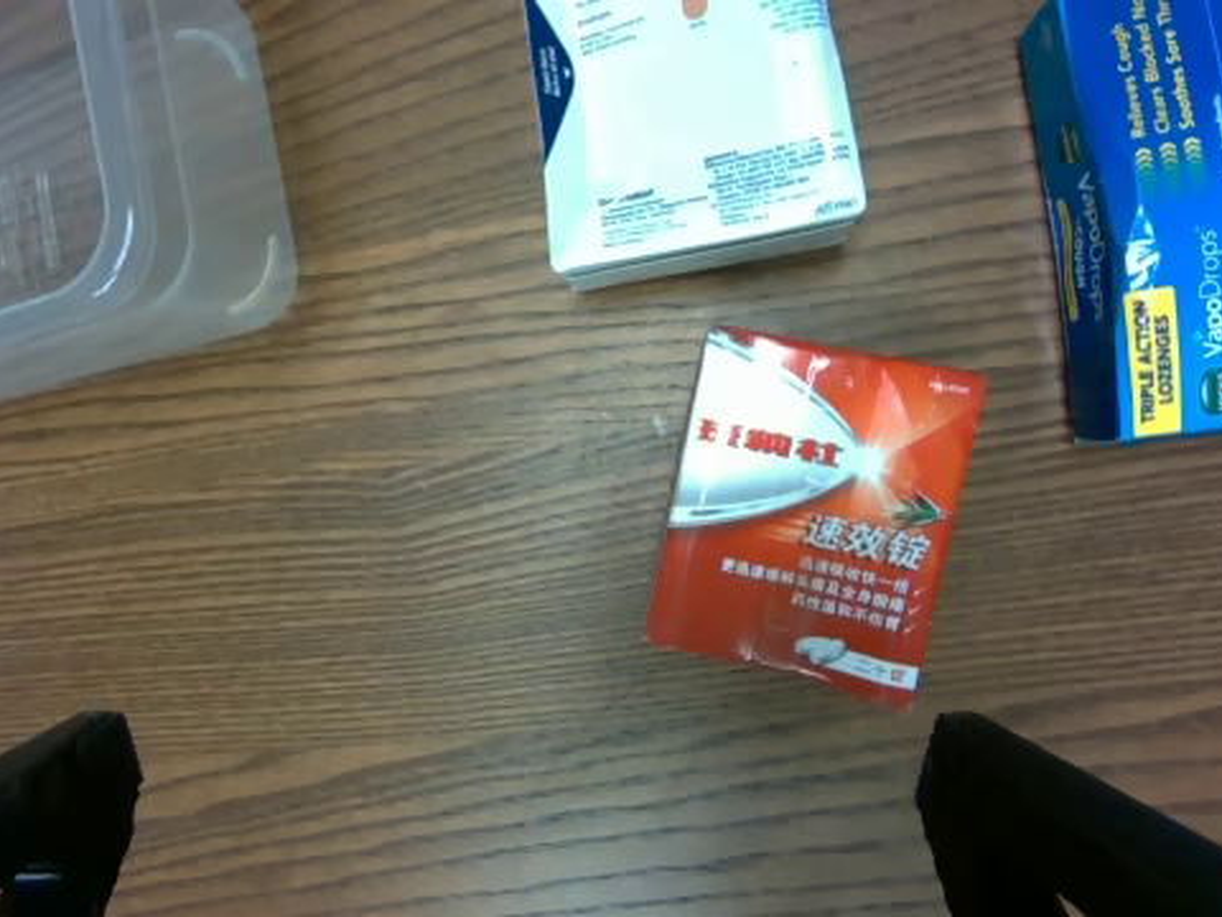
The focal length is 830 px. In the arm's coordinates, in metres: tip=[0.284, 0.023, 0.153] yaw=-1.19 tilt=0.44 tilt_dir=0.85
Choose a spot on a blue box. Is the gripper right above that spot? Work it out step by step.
Blue box: at (1185, 217)
Going straight down, the gripper lands at: (629, 548)
Offset right in the image ≈ 0.129 m
Offset up in the image ≈ 0.086 m
Image right, in the arm's axes = (cos(yaw), sin(yaw)) = (cos(-1.19), sin(-1.19)) = (0.372, -0.928)
Image up, in the arm's axes = (-sin(yaw), cos(yaw)) = (0.928, 0.372)
Move = offset right * image right + offset up * image up = 0.129 * (0.372, -0.928) + 0.086 * (0.928, 0.372) = (0.128, -0.088) m
Target = tip + move = (0.284, 0.023) + (0.128, -0.088) = (0.412, -0.065) m
Length of the move = sqrt(0.128^2 + (-0.088)^2) = 0.155 m
Lined up (within 0.02 m)? 0.155 >= 0.02, so no
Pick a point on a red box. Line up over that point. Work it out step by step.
Red box: at (815, 520)
Going straight down, the gripper lands at: (629, 548)
Offset right in the image ≈ 0.050 m
Offset up in the image ≈ 0.014 m
Image right, in the arm's axes = (cos(yaw), sin(yaw)) = (cos(-1.19), sin(-1.19)) = (0.372, -0.928)
Image up, in the arm's axes = (-sin(yaw), cos(yaw)) = (0.928, 0.372)
Move = offset right * image right + offset up * image up = 0.050 * (0.372, -0.928) + 0.014 * (0.928, 0.372) = (0.032, -0.041) m
Target = tip + move = (0.284, 0.023) + (0.032, -0.041) = (0.316, -0.018) m
Length of the move = sqrt(0.032^2 + (-0.041)^2) = 0.052 m
Lined up before moving (within 0.02 m)? 0.052 >= 0.02, so no
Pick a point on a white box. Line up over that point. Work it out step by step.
White box: at (691, 115)
Going straight down, the gripper lands at: (629, 548)
Offset right in the image ≈ 0.017 m
Offset up in the image ≈ 0.116 m
Image right, in the arm's axes = (cos(yaw), sin(yaw)) = (cos(-1.19), sin(-1.19)) = (0.372, -0.928)
Image up, in the arm's axes = (-sin(yaw), cos(yaw)) = (0.928, 0.372)
Move = offset right * image right + offset up * image up = 0.017 * (0.372, -0.928) + 0.116 * (0.928, 0.372) = (0.114, 0.027) m
Target = tip + move = (0.284, 0.023) + (0.114, 0.027) = (0.398, 0.050) m
Length of the move = sqrt(0.114^2 + 0.027^2) = 0.117 m
Lined up before moving (within 0.02 m)? 0.117 >= 0.02, so no
